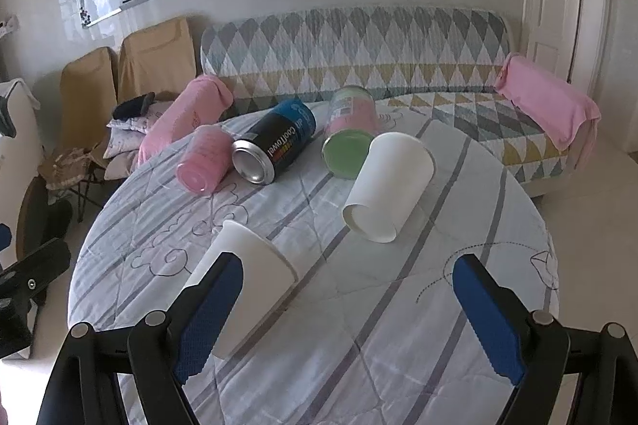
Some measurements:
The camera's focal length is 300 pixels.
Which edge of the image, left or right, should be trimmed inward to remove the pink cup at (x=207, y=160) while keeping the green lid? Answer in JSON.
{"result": "left"}
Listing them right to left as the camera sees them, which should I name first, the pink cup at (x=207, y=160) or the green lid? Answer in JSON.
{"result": "the green lid"}
